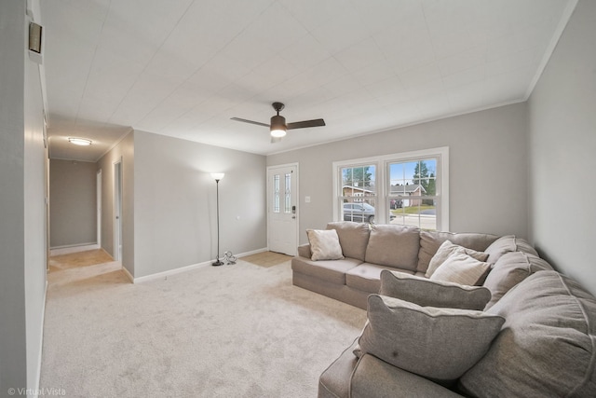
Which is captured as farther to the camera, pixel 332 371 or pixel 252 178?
pixel 252 178

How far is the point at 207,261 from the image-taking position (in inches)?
175

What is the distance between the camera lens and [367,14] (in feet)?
4.61

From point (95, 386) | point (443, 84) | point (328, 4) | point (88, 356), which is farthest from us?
point (443, 84)

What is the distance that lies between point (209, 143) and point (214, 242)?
2038 mm

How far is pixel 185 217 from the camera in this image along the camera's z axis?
4164mm

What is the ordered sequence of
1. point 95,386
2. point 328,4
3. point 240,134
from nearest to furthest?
point 328,4, point 95,386, point 240,134

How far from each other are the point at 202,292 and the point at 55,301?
1.79 metres

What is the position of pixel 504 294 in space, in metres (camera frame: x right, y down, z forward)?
(1.25, 0.57, 1.34)

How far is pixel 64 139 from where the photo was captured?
13.4 ft

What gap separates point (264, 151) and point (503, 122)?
4.21 meters

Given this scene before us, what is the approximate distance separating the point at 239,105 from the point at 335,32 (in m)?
1.52

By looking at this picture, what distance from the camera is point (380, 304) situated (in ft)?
2.97

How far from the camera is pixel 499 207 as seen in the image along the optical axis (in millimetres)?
2811

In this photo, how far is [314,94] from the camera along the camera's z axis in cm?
246

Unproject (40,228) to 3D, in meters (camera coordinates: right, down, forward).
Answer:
(-2.25, 0.26, 1.94)

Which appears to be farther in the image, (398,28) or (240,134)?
(240,134)

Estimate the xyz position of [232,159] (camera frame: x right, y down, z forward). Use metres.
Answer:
(-1.47, -0.88, 4.96)

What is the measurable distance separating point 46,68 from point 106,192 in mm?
4366

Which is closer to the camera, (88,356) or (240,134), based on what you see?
(88,356)

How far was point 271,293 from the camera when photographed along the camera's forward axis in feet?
10.2

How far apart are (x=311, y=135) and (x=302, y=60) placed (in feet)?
7.20

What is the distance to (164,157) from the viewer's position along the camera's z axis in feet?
12.7
